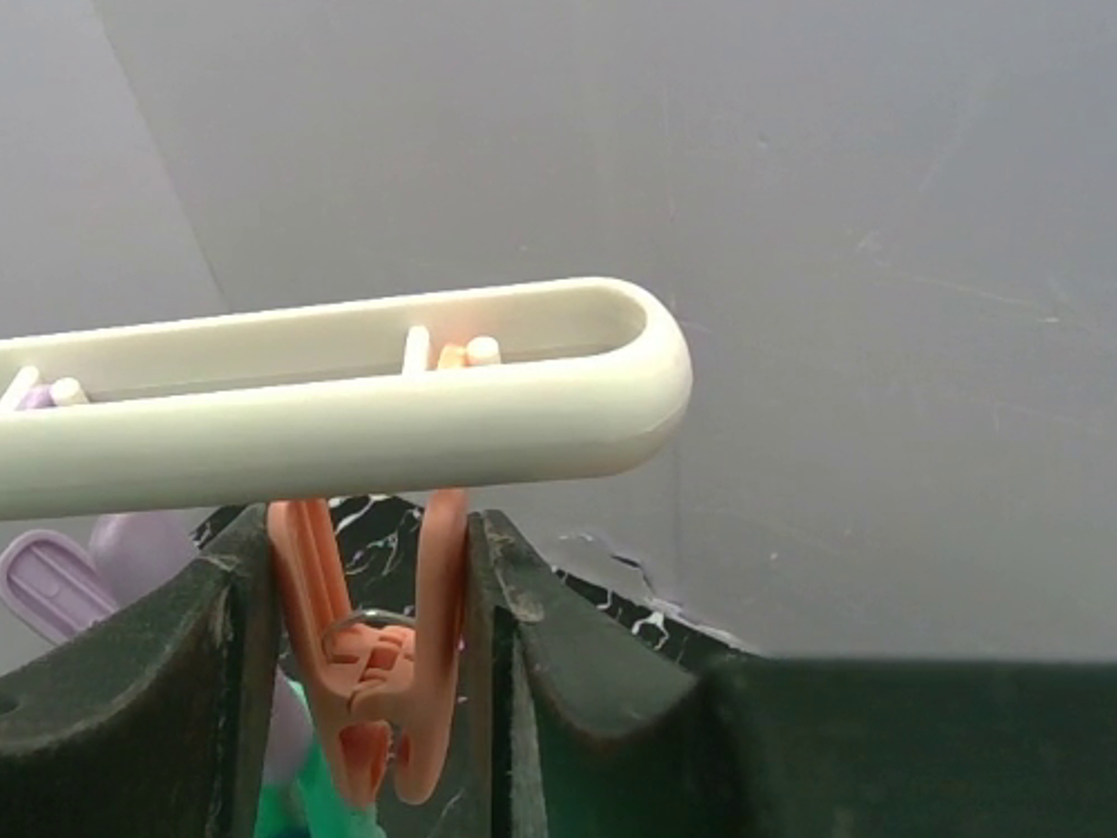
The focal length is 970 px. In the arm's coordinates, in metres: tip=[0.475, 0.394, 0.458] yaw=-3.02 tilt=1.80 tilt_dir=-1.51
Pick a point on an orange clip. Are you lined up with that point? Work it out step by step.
Orange clip: at (376, 660)
Spot straight below the gripper: (370, 529)
Gap right in the image ≈ -0.002 m
Gap up in the image ≈ -0.016 m
Image right, in the arm's axes = (cos(yaw), sin(yaw)) = (cos(-3.02), sin(-3.02)) = (-0.993, -0.121)
Image up, in the arm's axes = (-sin(yaw), cos(yaw)) = (0.121, -0.993)
Move = gap right * image right + gap up * image up = -0.002 * (-0.993, -0.121) + (-0.016) * (0.121, -0.993) = (0.000, 0.016) m
Goal = tip + move = (0.475, 0.394) + (0.000, 0.016) = (0.475, 0.410) m
Distance to move = sqrt(0.000^2 + 0.016^2) = 0.016 m
Lined up (within 0.02 m)? 0.016 < 0.02, so yes
